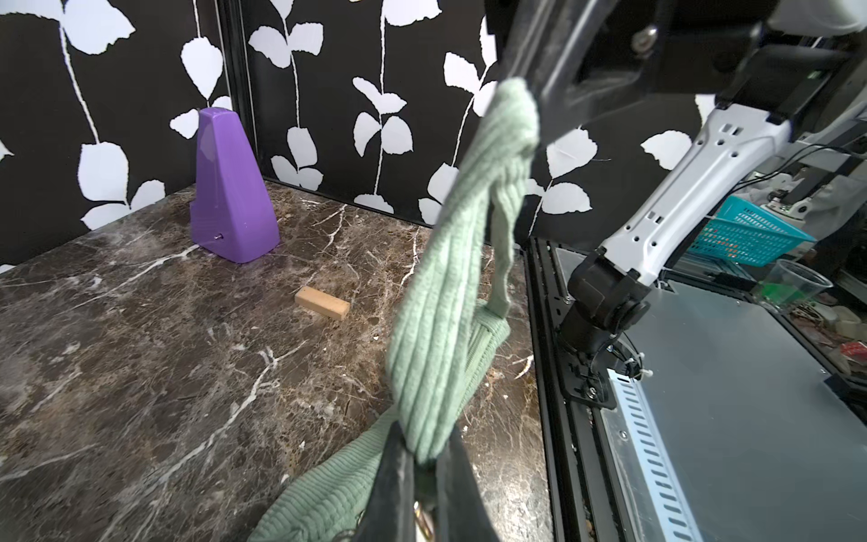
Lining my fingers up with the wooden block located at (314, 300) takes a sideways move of 16 centimetres to the left.
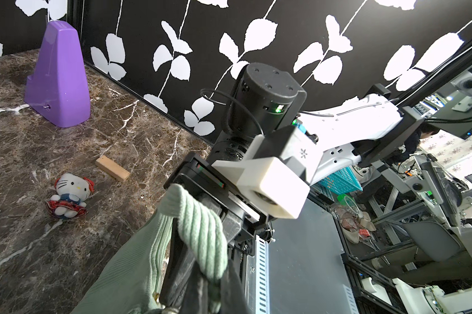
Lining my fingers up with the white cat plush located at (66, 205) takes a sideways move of 25 centimetres to the left.
